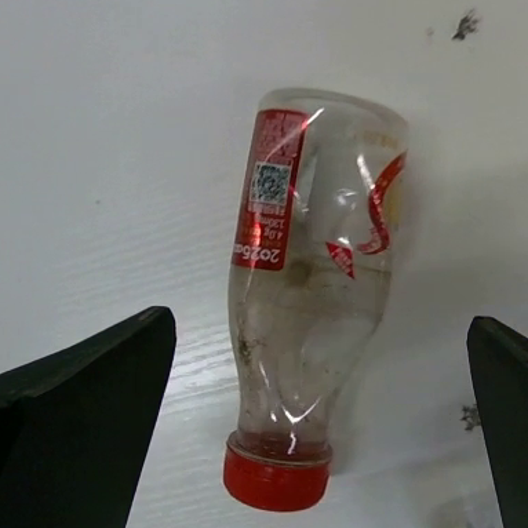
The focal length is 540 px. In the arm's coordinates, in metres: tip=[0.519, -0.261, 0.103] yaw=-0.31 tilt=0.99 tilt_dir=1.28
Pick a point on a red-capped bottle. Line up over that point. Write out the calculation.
Red-capped bottle: pixel (320, 247)
Spot straight below the gripper: (326, 326)
Offset right in the image ≈ -0.002 m
Offset up in the image ≈ 0.027 m
Image right, in the arm's axes = (cos(yaw), sin(yaw)) = (cos(-0.31), sin(-0.31)) = (0.952, -0.305)
Image up, in the arm's axes = (-sin(yaw), cos(yaw)) = (0.305, 0.952)
Move = offset right × image right + offset up × image up = -0.002 × (0.952, -0.305) + 0.027 × (0.305, 0.952) = (0.006, 0.026) m
Target = tip + move = (0.519, -0.261) + (0.006, 0.026) = (0.525, -0.235) m
Distance to move = √(0.006² + 0.026²) = 0.027 m
Lined up before the move (within 0.02 m)? 0.027 ≥ 0.02, so no
